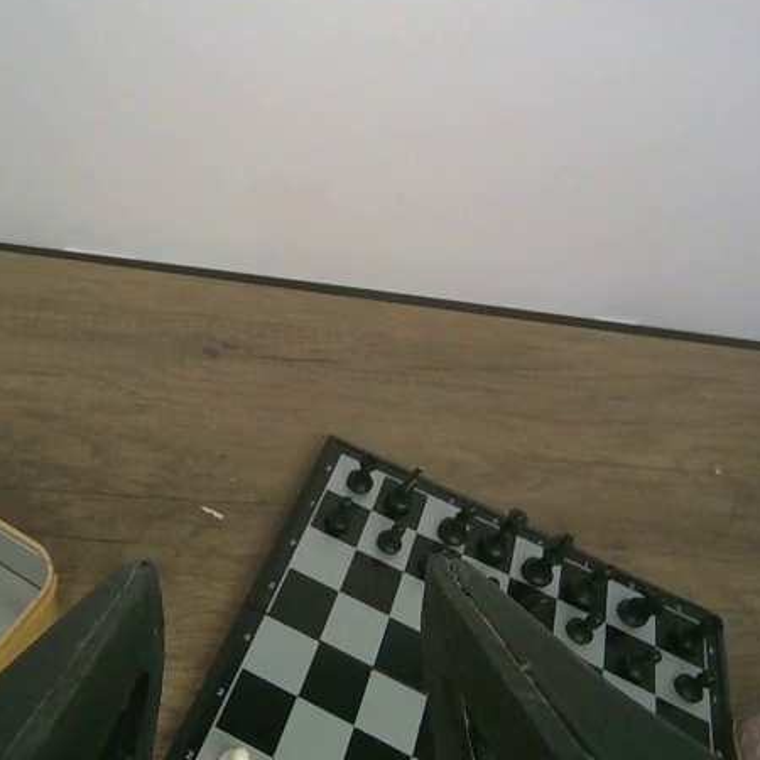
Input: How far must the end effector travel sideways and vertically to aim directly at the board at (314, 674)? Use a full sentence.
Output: To point right at the board, I need to shift 1.2 cm right and 22.4 cm down.
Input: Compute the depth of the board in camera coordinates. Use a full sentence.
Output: Seen from the camera, the board lies at a depth of 34.7 cm.
